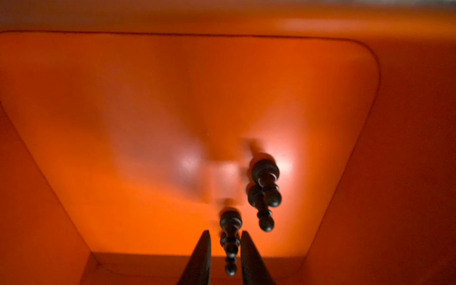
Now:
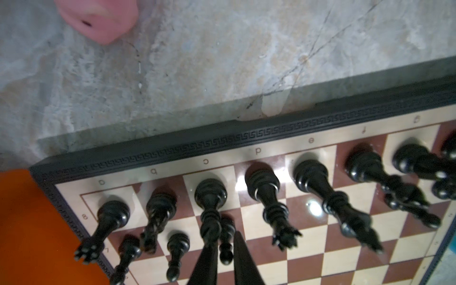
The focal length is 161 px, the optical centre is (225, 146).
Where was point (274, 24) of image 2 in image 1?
out of view
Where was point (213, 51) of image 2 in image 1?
out of view
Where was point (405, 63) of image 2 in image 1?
out of view
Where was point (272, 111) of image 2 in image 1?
out of view
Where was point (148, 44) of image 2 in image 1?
out of view
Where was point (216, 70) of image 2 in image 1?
out of view
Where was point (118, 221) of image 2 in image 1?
moved
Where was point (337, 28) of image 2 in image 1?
out of view
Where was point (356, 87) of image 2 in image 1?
out of view
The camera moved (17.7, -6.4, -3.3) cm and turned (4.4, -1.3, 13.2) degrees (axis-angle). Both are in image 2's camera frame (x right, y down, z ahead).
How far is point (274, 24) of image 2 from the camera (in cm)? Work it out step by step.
Match in image 1: out of view, so can't triangulate
Depth ≈ 8.3 cm
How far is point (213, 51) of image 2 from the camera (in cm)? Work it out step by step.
Match in image 1: out of view, so can't triangulate
Depth ≈ 8.6 cm
